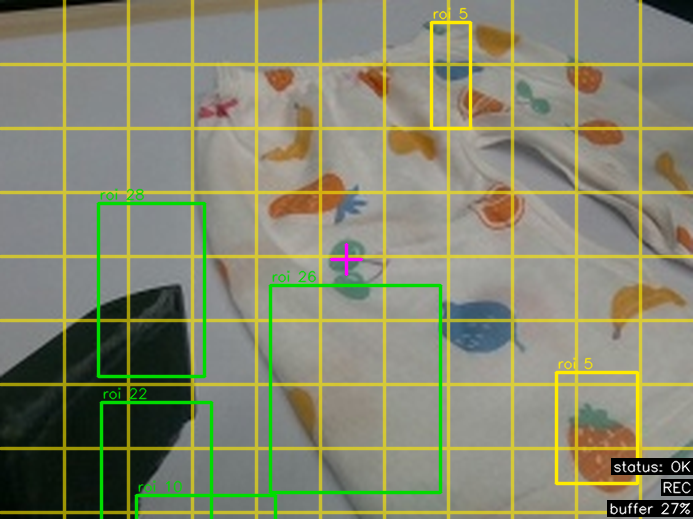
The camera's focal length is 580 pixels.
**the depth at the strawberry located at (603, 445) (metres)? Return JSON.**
{"estimate_m": 0.172}

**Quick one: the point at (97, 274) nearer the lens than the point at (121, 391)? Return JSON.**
{"estimate": false}

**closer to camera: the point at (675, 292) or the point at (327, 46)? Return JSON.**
{"estimate": "point at (675, 292)"}

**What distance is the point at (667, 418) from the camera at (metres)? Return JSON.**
{"estimate_m": 0.182}

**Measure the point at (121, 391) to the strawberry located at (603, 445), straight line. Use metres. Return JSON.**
{"estimate_m": 0.153}

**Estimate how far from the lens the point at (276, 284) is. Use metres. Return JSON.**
{"estimate_m": 0.215}

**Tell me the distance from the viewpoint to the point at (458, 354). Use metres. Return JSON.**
{"estimate_m": 0.196}

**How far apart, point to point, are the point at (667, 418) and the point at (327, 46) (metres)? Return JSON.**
{"estimate_m": 0.309}

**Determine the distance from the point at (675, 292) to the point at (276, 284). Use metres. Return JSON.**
{"estimate_m": 0.160}

